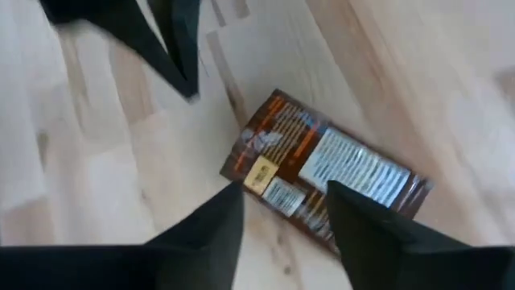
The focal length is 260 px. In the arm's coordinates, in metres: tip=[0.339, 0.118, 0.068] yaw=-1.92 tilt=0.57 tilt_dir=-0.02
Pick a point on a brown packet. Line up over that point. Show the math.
Brown packet: at (294, 152)
Spot straight below the gripper: (300, 191)
Error right in the image ≈ -0.004 m
Error up in the image ≈ 0.027 m
Image right, in the arm's axes = (cos(yaw), sin(yaw)) = (cos(-1.92), sin(-1.92)) = (-0.342, -0.940)
Image up, in the arm's axes = (-sin(yaw), cos(yaw)) = (0.940, -0.342)
Move = error right · image right + error up · image up = -0.004 · (-0.342, -0.940) + 0.027 · (0.940, -0.342) = (0.027, -0.005) m
Goal = tip + move = (0.339, 0.118) + (0.027, -0.005) = (0.366, 0.113) m
Length of the move = √(0.027² + (-0.005)²) = 0.027 m
Lined up to begin with (within 0.02 m)? 0.027 ≥ 0.02, so no
